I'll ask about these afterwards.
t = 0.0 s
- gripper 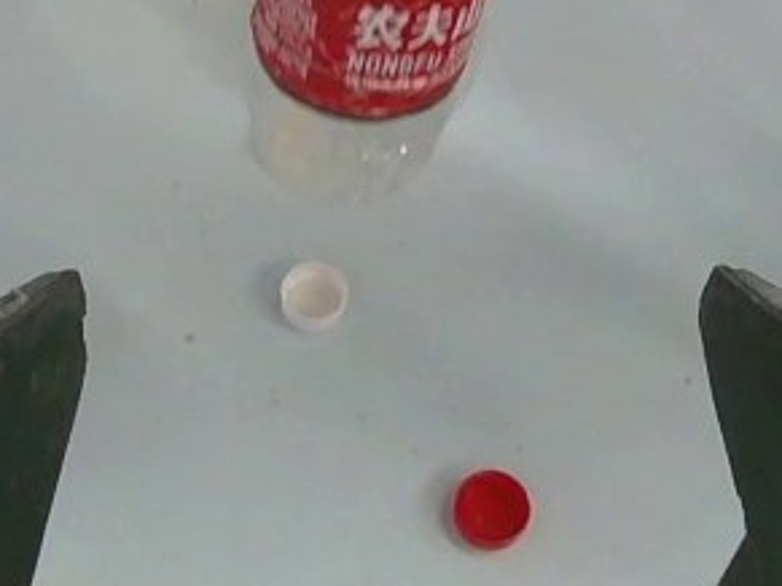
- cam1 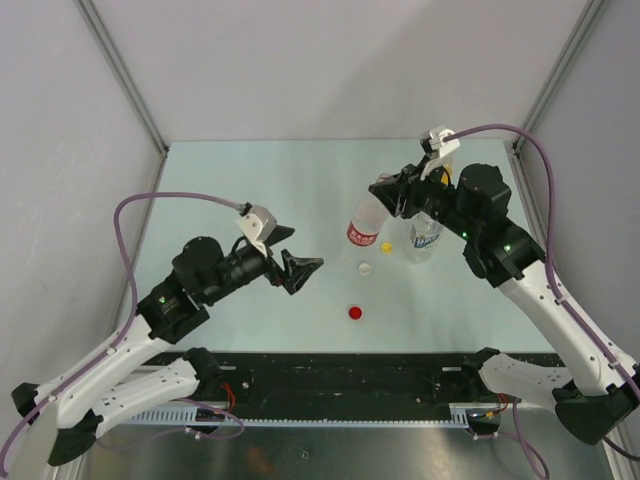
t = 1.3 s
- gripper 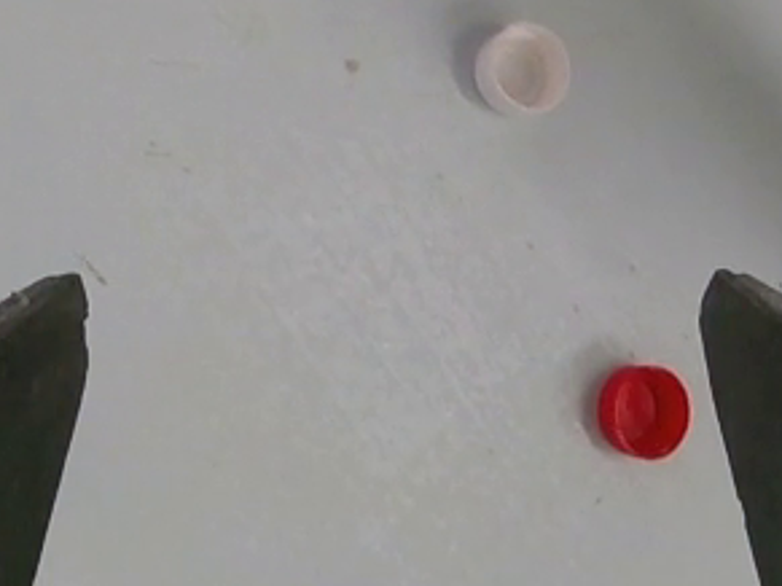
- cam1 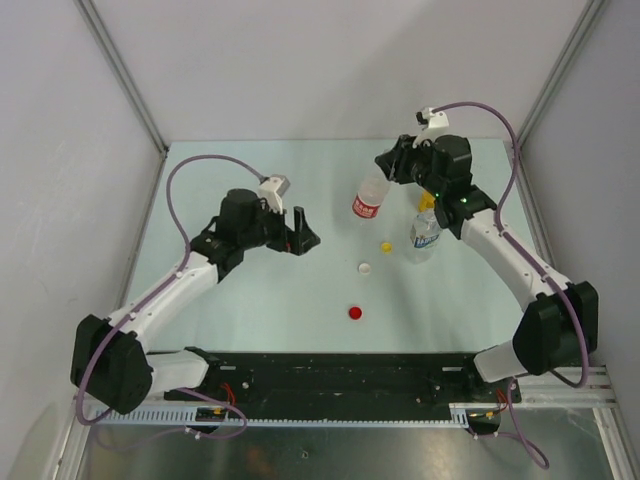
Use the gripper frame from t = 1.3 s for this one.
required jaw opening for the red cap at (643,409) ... 34 millimetres
